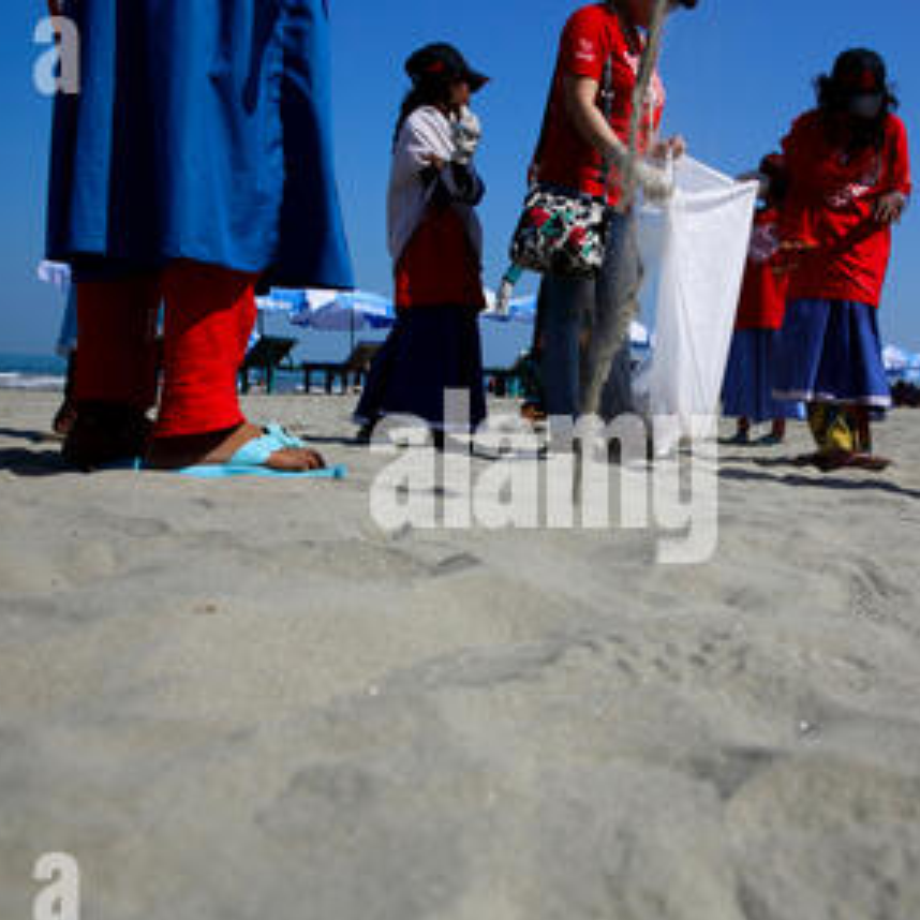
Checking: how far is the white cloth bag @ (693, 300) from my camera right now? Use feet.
11.7
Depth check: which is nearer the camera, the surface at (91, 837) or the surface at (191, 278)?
surface at (91, 837)
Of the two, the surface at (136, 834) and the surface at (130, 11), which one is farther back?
surface at (130, 11)
